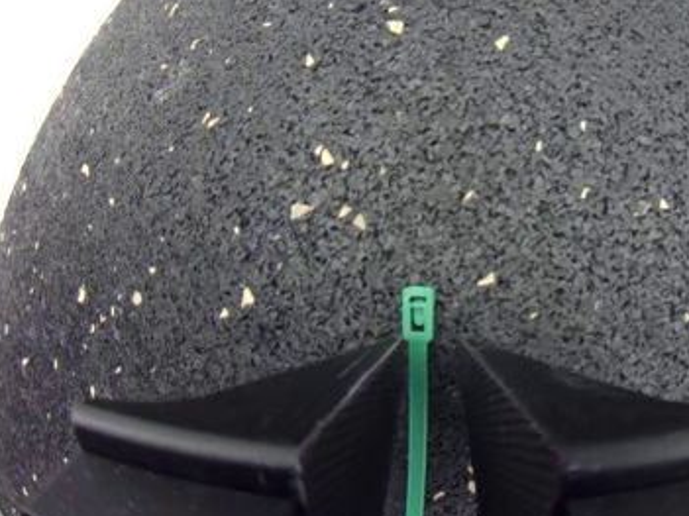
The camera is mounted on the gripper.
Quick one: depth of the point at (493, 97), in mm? 122 millimetres
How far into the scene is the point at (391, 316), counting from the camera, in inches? 4.9 inches
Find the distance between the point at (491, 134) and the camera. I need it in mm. 121 millimetres
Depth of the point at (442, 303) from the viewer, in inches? 4.8 inches
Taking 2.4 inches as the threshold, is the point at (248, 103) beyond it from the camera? yes
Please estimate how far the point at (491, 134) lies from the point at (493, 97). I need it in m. 0.012 metres
